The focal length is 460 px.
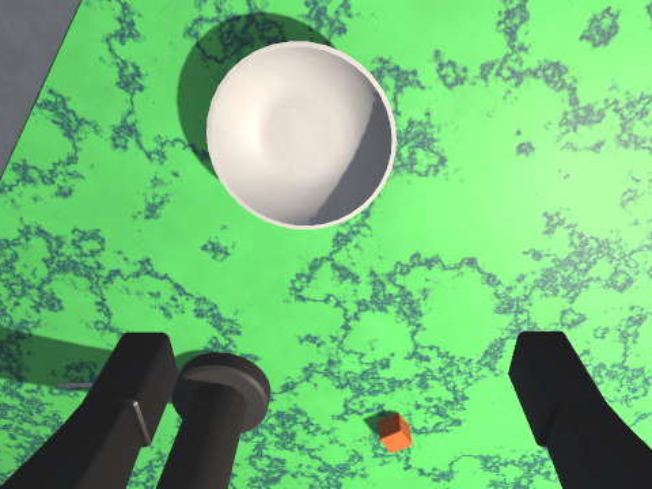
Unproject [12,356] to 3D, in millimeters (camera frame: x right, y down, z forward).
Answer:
(-291, 104, 439)

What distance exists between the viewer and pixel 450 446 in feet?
1.552

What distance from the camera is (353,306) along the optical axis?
0.397 m

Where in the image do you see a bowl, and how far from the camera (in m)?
[300, 135], 0.327 m

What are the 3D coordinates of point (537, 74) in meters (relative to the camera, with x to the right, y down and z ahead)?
(0.142, -0.114, 0.305)

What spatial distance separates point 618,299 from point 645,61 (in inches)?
7.52

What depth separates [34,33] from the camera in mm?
905

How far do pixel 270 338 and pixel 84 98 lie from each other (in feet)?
0.783

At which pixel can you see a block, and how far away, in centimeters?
[394, 432], 43.6 centimeters

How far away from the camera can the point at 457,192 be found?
13.60 inches

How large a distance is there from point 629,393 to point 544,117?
291 mm

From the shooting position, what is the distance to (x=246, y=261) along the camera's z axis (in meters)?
0.381

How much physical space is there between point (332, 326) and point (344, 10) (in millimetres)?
250

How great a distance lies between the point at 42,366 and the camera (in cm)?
44.3

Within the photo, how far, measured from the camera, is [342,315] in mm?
402

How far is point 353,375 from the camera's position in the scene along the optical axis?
434 mm
